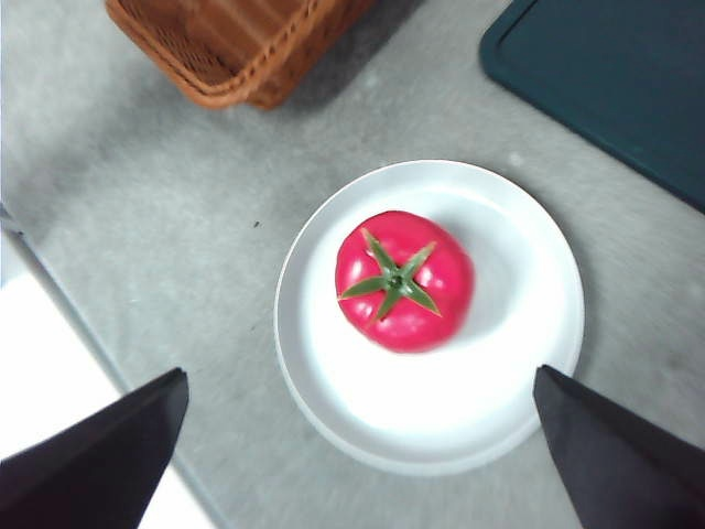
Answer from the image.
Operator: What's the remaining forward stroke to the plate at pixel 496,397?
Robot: 13.2 centimetres
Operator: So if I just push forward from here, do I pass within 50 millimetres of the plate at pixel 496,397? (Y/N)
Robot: N
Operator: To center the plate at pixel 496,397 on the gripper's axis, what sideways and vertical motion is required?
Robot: right by 7.6 centimetres; down by 10.2 centimetres
